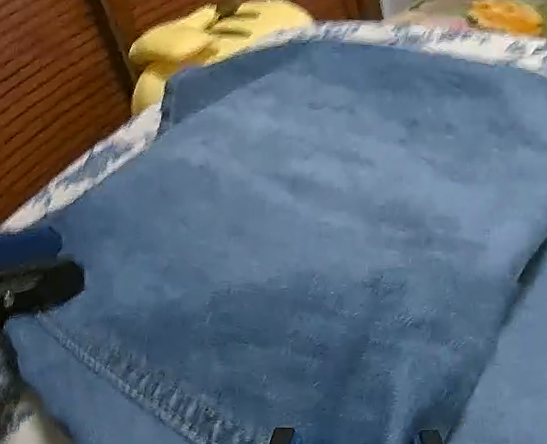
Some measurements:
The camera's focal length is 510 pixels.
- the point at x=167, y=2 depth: 0.936 metres
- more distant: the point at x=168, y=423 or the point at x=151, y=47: the point at x=151, y=47
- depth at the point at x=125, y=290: 0.207 metres
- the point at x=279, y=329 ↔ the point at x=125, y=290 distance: 0.077 metres
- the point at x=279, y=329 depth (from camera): 0.166 metres
